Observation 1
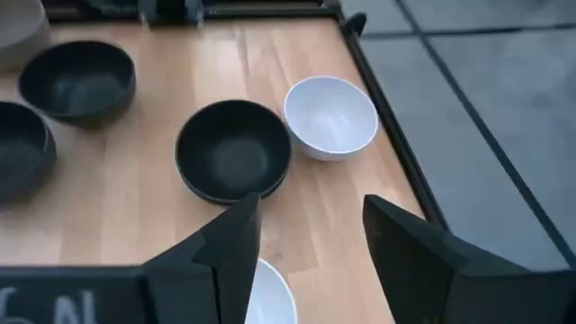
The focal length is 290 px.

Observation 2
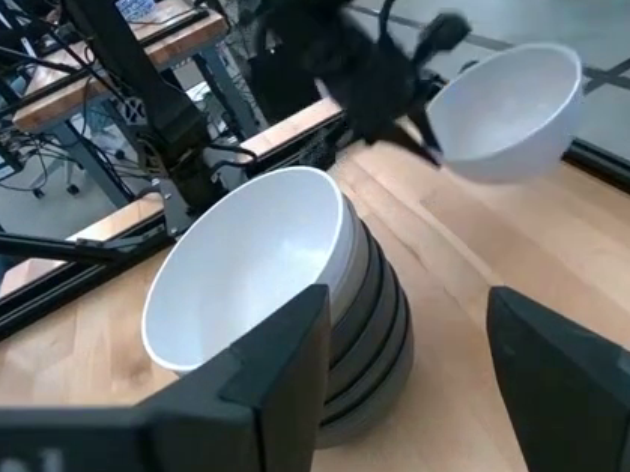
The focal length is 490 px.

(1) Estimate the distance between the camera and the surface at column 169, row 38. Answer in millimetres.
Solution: I'd estimate 1814 millimeters.
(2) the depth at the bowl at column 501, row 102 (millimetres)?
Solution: I'd estimate 452 millimeters.
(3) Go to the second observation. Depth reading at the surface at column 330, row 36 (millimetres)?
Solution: The surface at column 330, row 36 sits about 375 millimeters away.
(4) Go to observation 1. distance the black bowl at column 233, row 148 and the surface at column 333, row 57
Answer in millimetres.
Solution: Roughly 327 millimeters in a straight line.
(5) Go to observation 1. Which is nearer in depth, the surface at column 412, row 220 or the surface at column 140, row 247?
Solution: The surface at column 412, row 220.
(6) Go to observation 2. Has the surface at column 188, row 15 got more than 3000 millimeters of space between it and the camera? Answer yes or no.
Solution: No.
